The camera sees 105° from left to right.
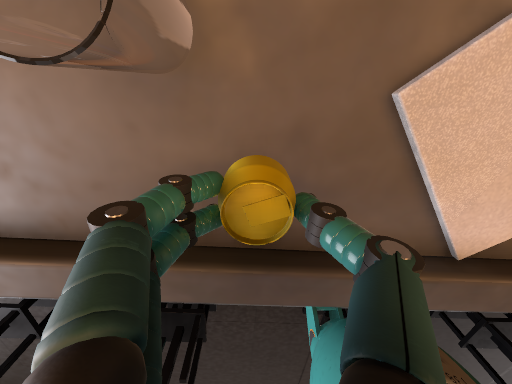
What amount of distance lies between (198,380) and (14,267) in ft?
9.91

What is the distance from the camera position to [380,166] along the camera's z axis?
0.629 feet

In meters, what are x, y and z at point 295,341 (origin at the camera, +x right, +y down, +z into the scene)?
(0.394, 1.491, 1.983)

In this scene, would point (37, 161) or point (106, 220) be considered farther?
point (37, 161)

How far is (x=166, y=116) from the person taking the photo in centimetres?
16.9

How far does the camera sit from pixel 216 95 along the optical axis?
0.16 m

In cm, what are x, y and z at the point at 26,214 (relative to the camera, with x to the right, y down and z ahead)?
(-24.2, 2.4, 20.9)

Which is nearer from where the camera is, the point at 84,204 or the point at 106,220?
the point at 106,220

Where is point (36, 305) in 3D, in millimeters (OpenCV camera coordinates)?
(-1789, 925, 1621)

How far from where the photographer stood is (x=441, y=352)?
1.540 feet

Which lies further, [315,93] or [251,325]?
[251,325]

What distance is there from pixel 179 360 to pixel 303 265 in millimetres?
2692

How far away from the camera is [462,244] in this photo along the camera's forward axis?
0.22 metres

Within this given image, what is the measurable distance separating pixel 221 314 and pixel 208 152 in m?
1.97

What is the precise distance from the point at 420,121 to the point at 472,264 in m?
0.20

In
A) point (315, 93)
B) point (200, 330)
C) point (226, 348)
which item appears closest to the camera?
point (315, 93)

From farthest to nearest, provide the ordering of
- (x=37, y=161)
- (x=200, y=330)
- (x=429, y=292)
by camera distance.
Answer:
1. (x=200, y=330)
2. (x=429, y=292)
3. (x=37, y=161)

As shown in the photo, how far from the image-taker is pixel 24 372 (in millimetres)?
2168

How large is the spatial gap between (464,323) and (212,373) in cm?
262.3

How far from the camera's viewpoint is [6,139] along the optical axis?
0.17m

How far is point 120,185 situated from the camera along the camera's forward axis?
0.20 m

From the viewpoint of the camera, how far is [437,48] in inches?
5.93

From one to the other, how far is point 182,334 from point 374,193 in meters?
1.61
